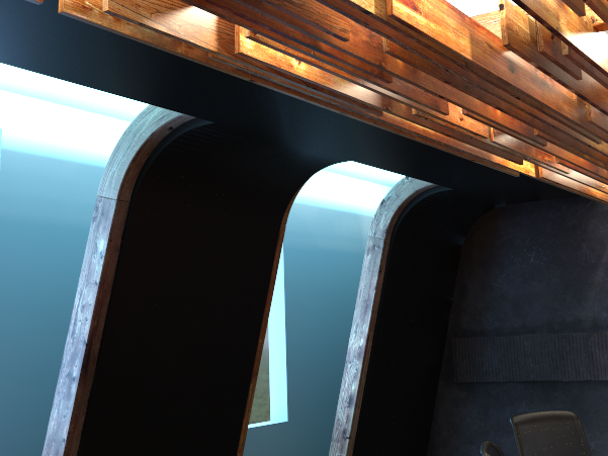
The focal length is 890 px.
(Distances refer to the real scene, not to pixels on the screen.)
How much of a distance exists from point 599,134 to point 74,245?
3782mm

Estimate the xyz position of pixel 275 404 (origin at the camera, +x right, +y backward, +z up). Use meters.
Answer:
(-0.26, -8.72, -1.66)

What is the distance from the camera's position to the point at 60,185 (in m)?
6.56

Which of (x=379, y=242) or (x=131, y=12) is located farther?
(x=379, y=242)

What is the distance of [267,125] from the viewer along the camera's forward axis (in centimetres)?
527

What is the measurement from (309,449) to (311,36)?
6.23 meters

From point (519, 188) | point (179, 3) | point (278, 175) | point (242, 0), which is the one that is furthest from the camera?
point (519, 188)

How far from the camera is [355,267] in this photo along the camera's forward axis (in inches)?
392

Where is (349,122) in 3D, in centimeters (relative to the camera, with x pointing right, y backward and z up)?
(27, -525, 63)

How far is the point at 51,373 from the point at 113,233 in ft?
4.92

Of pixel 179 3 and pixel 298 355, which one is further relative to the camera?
pixel 298 355

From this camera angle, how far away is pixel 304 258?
9.11 meters

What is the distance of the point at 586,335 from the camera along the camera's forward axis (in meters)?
8.63

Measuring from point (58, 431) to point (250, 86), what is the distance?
2452 mm

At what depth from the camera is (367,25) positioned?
326 centimetres

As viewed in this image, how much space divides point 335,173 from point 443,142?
4.43m

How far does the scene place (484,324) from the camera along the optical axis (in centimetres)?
926

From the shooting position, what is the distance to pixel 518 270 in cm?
908

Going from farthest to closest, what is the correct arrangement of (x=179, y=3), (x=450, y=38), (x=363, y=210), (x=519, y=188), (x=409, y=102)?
(x=363, y=210), (x=519, y=188), (x=409, y=102), (x=450, y=38), (x=179, y=3)

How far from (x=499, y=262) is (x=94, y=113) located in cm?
449

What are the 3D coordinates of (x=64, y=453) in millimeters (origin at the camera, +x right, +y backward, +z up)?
(-1386, -5420, -1292)

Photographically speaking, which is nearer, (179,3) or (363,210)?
(179,3)

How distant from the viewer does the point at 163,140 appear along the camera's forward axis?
211 inches
